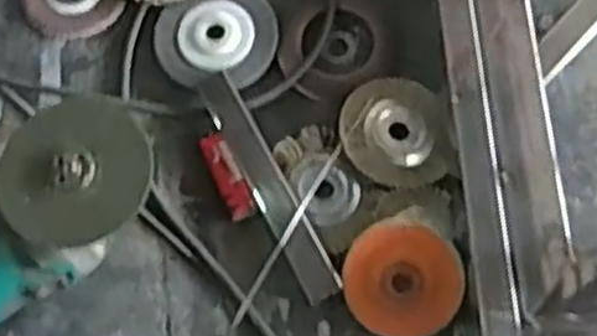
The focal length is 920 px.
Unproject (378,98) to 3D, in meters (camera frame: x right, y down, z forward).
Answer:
(0.061, -0.053, 0.700)

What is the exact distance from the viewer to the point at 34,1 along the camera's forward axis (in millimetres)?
741

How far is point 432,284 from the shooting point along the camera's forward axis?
0.639 m

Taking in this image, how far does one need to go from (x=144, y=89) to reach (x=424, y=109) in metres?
0.219

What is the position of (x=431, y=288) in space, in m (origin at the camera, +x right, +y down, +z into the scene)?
(0.091, 0.082, 0.640)

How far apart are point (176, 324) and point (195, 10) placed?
9.64 inches

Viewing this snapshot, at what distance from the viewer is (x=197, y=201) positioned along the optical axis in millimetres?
688

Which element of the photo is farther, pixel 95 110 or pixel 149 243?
pixel 149 243

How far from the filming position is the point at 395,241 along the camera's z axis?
643 millimetres

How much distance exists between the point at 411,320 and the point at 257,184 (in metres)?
0.147

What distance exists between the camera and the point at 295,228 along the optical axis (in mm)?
668

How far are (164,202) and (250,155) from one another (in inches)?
2.91

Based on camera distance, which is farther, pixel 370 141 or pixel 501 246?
pixel 370 141

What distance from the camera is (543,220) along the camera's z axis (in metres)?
0.629

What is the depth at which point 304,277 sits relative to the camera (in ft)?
2.159

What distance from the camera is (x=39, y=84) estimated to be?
725 millimetres

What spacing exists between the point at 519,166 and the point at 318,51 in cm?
17.9

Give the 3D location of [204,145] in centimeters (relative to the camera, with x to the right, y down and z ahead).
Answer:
(-7.1, -1.7, 69.7)

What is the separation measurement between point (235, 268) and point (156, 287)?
0.060 meters

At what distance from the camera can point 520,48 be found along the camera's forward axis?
66.4cm
